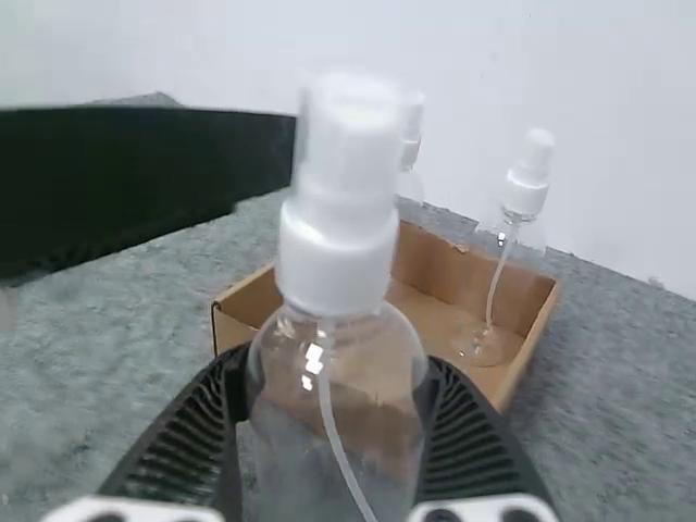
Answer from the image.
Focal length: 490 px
- please estimate depth for the surface at (290, 430)
Reply in plain English.
- It's roughly 107 mm from the lens.
- please estimate depth for the surface at (185, 37)
Reply in plain English.
- It's roughly 614 mm from the lens.
- please estimate depth for the surface at (162, 492)
Reply in plain English.
- It's roughly 82 mm from the lens.
- please estimate depth for the surface at (638, 303)
Reply in plain English.
- It's roughly 391 mm from the lens.
